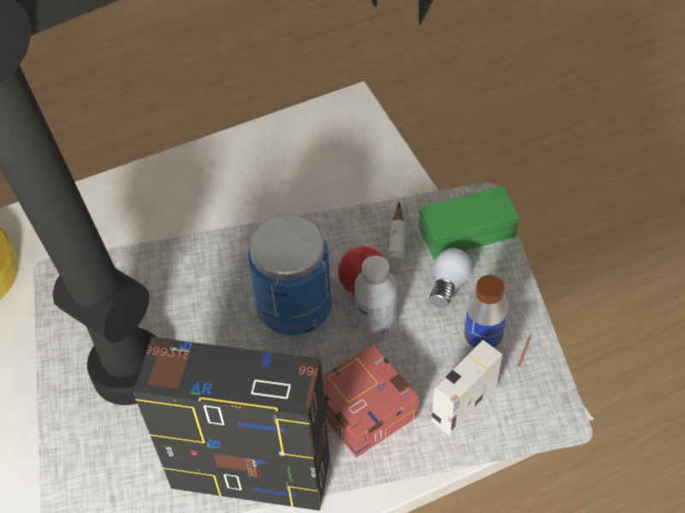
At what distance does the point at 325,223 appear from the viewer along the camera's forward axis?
132.6cm

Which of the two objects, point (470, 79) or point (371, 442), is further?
point (470, 79)

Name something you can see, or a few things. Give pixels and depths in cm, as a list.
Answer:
- box (466, 387): 109.3 cm

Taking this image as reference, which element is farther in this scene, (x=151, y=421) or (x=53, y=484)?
(x=53, y=484)

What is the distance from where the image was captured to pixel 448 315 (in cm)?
123.7

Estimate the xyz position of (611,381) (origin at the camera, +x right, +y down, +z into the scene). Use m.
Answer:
(0.481, 0.224, 1.868)

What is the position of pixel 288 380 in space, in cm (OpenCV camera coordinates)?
(-4.9, 11.3, 94.9)

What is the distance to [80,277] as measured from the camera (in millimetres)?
1000

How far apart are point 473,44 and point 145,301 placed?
1.509m

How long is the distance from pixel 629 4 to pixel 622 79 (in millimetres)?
256

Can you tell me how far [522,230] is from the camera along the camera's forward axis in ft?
6.813

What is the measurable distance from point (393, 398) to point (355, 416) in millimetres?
46

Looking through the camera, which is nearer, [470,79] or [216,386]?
[216,386]

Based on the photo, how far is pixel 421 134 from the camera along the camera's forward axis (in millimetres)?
2239

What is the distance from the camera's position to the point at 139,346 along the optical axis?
114.4 centimetres

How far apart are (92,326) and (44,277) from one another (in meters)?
0.268

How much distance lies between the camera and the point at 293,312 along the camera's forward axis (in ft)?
3.880

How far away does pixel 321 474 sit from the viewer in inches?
42.28
